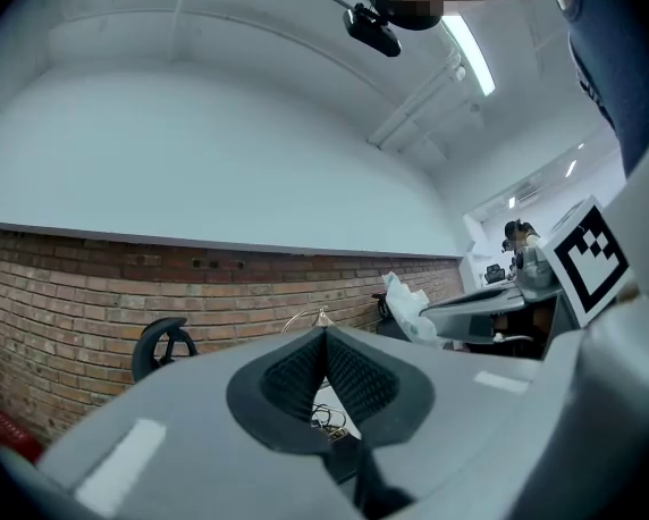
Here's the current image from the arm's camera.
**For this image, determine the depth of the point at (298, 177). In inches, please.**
36.3 in

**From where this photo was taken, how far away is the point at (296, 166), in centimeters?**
94.0 cm

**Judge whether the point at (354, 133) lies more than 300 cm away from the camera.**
no

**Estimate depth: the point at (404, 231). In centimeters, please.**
140.4 cm

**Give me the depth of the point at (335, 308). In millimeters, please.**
938 mm

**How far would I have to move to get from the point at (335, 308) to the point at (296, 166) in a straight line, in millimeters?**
865 mm

